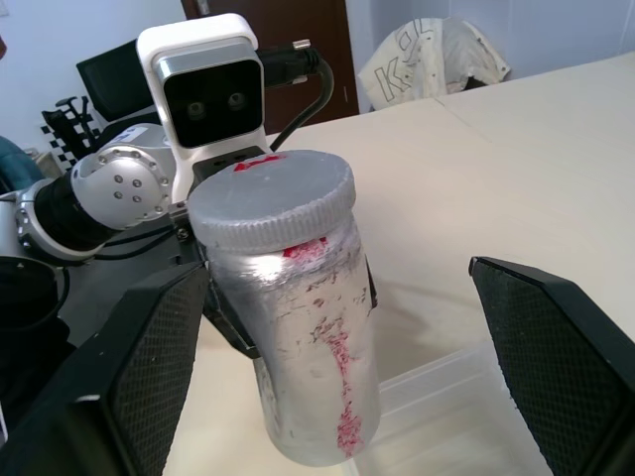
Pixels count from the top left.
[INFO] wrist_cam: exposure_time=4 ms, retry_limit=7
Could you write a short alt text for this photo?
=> A white robot arm holds up a grey-lidded container with red marks above a pale table.
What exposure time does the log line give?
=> The log line gives an exposure time of 4 ms.
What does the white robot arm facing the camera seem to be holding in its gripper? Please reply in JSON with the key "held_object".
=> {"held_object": "silvery-white container with a grey ridged lid and red marks"}
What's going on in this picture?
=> Between two dark gripper pads, a white robot arm is holding a lidded, red-stained container over a pale table with a clear, whitish tray on it.
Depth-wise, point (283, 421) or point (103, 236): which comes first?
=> point (283, 421)
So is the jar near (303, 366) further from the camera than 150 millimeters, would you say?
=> no
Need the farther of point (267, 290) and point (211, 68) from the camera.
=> point (211, 68)
